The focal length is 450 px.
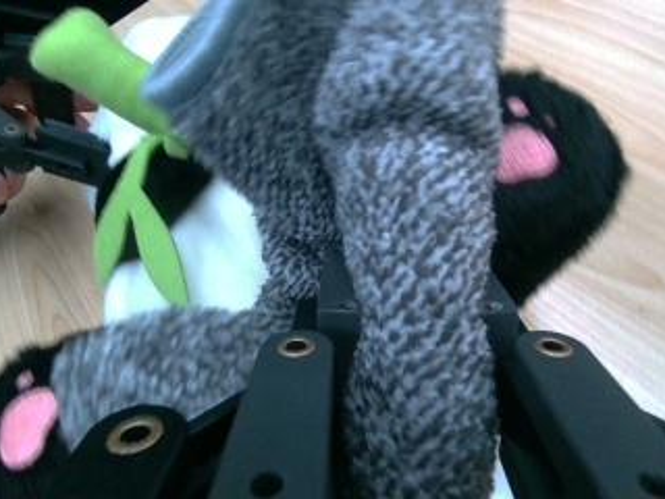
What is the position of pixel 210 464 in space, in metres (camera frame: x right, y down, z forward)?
(-0.017, 0.031, 0.066)

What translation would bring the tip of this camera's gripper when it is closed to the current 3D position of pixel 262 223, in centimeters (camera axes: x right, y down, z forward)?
(-3.2, -1.5, -0.4)

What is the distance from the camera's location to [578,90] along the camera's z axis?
235 mm

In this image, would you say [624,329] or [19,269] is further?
[19,269]

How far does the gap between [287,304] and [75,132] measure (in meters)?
0.15

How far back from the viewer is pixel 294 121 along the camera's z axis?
9.5 centimetres

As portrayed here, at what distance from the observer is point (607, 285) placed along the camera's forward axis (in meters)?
0.18

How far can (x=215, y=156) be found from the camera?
97mm

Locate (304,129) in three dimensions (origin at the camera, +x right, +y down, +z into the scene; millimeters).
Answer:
(-6, -25, 96)

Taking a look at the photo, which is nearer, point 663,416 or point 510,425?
point 510,425

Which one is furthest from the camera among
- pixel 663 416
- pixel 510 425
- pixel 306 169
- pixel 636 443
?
pixel 663 416

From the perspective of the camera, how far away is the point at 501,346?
0.08 metres

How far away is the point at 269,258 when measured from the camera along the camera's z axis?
11.0 cm

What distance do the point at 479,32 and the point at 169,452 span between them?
79 millimetres

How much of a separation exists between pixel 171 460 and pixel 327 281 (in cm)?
4.3

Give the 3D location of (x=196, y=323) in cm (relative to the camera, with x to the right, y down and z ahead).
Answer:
(-2.8, 1.5, 9.6)

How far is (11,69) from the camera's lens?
233 millimetres

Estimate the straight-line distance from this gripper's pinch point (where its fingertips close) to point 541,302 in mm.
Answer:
104

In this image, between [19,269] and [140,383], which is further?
[19,269]

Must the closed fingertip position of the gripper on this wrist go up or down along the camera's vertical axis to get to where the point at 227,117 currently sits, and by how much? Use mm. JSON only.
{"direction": "up", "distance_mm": 36}

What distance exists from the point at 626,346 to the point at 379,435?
0.15 m

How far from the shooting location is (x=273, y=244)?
0.359 ft

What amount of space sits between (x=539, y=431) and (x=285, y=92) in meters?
0.08

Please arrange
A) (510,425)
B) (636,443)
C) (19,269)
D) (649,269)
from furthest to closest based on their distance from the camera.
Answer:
(19,269) → (649,269) → (510,425) → (636,443)

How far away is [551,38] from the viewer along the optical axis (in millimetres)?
260

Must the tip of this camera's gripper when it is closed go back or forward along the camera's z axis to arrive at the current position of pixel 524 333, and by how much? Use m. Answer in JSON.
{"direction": "back", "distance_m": 0.035}

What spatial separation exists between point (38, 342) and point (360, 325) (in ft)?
0.82
